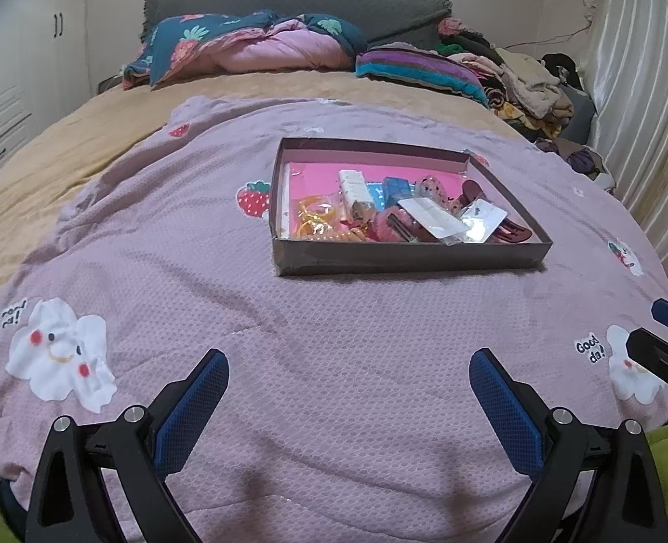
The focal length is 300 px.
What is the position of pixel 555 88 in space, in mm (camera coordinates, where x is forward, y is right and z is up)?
(1244, 1423, 1196)

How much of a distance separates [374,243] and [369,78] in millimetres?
1125

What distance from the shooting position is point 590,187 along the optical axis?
0.533 metres

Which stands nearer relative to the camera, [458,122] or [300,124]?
[300,124]

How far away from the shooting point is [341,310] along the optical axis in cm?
23.1

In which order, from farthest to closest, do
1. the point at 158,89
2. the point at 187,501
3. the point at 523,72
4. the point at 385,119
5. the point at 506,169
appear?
the point at 523,72, the point at 158,89, the point at 385,119, the point at 506,169, the point at 187,501

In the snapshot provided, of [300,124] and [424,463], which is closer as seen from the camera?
[424,463]

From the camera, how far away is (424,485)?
138mm

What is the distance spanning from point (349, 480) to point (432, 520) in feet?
0.207

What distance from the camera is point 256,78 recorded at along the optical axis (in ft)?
3.131

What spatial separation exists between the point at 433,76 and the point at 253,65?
0.766m

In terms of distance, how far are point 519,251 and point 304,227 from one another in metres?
0.225

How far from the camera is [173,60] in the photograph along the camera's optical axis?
87.2 cm

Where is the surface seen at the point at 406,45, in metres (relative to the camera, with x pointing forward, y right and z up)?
(1.247, 0.378, 1.238)

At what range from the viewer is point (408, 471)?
0.145 meters

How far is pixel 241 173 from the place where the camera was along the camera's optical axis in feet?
1.180

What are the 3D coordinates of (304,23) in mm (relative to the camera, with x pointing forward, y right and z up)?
(1015, -150, 1144)

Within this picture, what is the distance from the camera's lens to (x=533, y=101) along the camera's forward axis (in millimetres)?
1259

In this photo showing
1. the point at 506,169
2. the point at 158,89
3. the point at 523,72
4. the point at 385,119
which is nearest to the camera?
the point at 506,169

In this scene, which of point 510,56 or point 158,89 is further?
point 510,56

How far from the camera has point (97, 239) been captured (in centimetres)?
26.3

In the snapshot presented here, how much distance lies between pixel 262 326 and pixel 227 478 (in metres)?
0.113

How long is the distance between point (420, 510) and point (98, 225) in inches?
16.64
